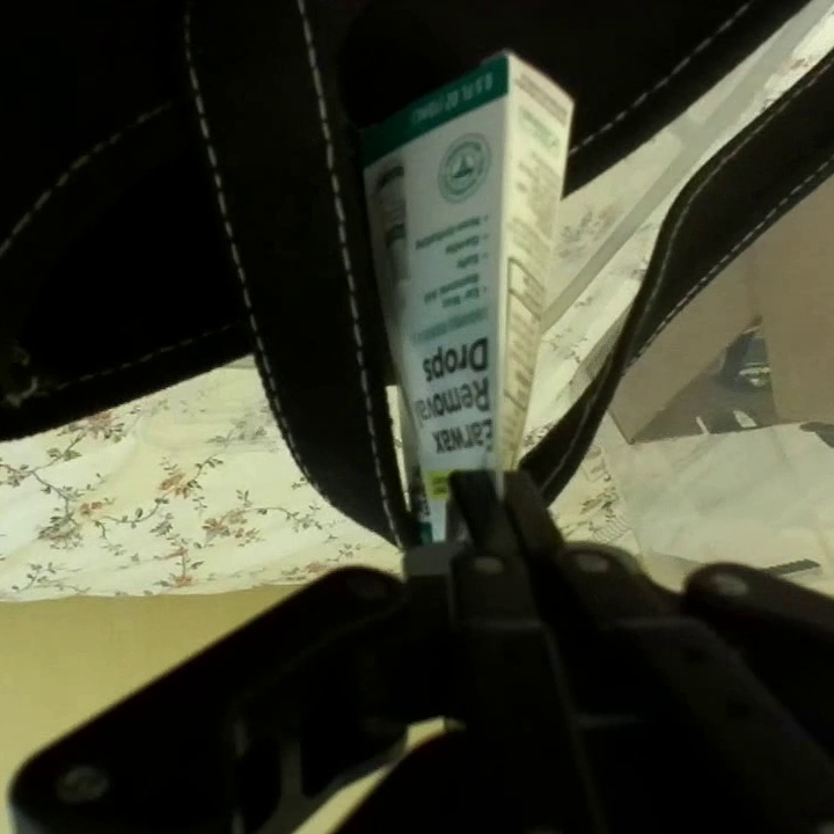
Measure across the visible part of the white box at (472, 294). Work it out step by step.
Physical size ≈ 3.4 cm
Edge pixels: (380, 286), (545, 302)
Size in pixels = √((545 - 380)² + (302 - 286)²) = 166 px
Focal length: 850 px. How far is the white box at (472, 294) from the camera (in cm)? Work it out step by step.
Distance = focal length · physical size / size in pixels = 850 · 3.4 / 166 = 17.4 cm
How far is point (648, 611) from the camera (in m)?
0.111
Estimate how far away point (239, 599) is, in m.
1.073
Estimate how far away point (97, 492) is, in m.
0.747
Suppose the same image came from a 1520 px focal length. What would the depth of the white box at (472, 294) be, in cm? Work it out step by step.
Distance = focal length · physical size / size in pixels = 1520 · 3.4 / 166 = 31.1 cm
